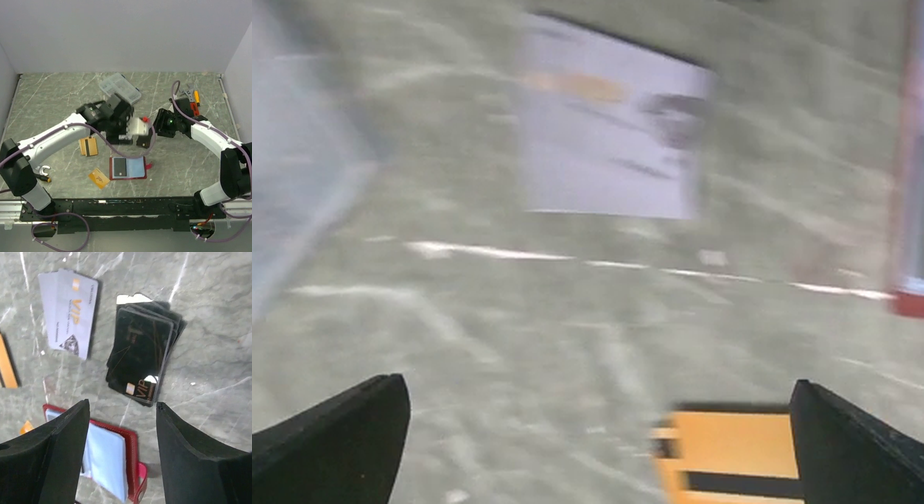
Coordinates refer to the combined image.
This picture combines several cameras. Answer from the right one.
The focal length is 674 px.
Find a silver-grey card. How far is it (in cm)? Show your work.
Position in the image: (613, 115)
Opposite edges: (597, 214), (619, 36)
Size in the image = sqrt((619 - 597)^2 + (214 - 36)^2) = 179 px
True size: about 8.0 cm
Depth = focal length * true size / size in the image = 674 * 8.0 / 179 = 30.1 cm
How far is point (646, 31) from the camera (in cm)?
28.4
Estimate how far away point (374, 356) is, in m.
0.435
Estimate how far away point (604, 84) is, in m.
0.296
